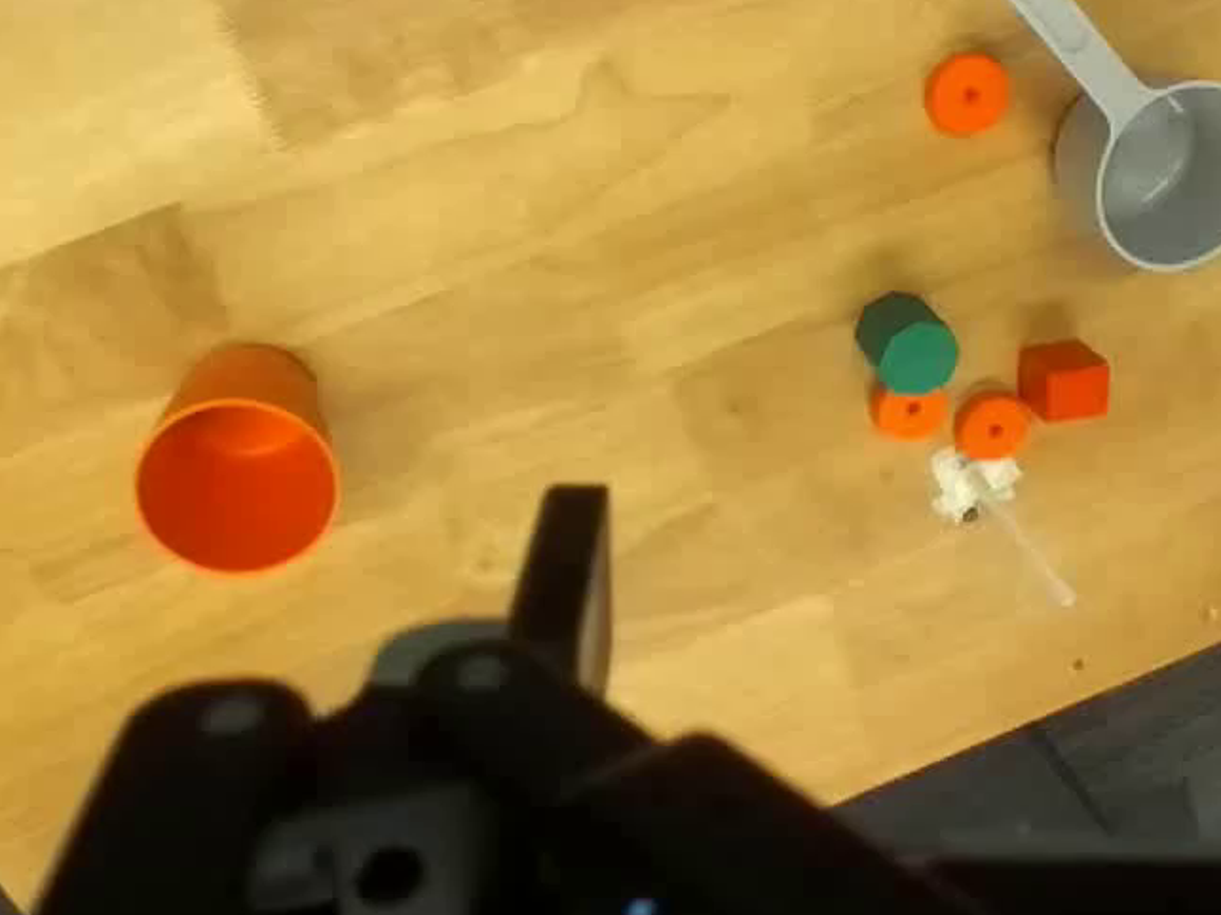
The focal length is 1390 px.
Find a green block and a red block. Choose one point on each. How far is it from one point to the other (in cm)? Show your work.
Green block: pixel (902, 335), depth ≈ 63.3 cm
Red block: pixel (1062, 373), depth ≈ 66.7 cm
Difference across the image ≈ 8.3 cm
Depth difference = 66.7 − 63.3 = 3.4 cm
Straight-line distance = √(difference across the image² + depth difference²) = √(8.3² + 3.4²) = 9.0 cm
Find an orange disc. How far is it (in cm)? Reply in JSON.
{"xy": [969, 78], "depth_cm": 62.1}
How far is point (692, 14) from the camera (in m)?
0.591
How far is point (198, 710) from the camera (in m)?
0.106
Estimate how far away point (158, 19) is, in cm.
54.2
